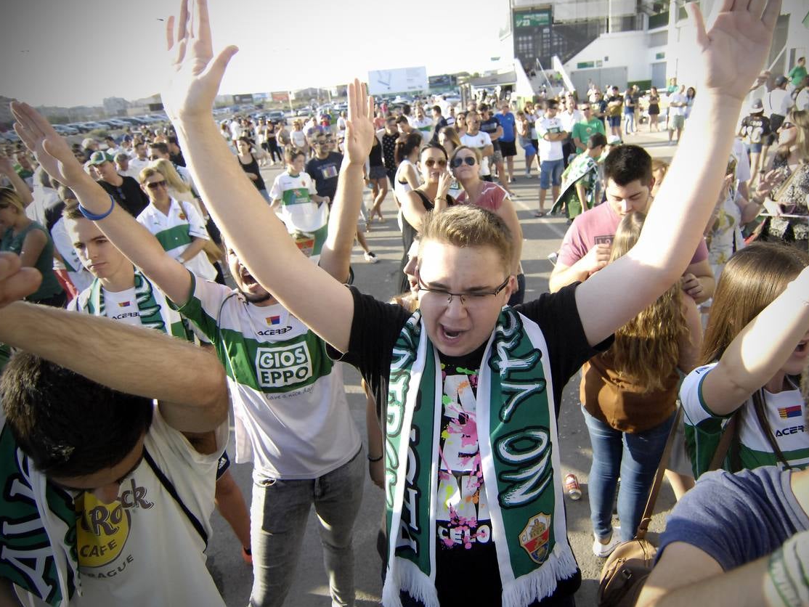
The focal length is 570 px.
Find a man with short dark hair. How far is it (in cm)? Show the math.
Location: (606, 223)
Edge pixels: (592, 208), (709, 296)
Apparent size = √((709 − 592)² + (296 − 208)²) = 146 px
Actual size ≈ 54.8 cm
Distance from the camera = focal length × actual size ÷ apparent size = 570 × 54.8 ÷ 146 = 213.9 cm
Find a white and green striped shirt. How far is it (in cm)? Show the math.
Location: (275, 385)
Edge pixels: (194, 276), (330, 470)
Apparent size = √((330 − 194)² + (470 − 276)²) = 237 px
Actual size ≈ 66.2 cm
Distance from the camera = focal length × actual size ÷ apparent size = 570 × 66.2 ÷ 237 = 159.2 cm
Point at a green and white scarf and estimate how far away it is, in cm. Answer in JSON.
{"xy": [25, 523], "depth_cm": 101.6}
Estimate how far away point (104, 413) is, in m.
1.025
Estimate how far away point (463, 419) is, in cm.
113.1
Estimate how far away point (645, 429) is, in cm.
173.5
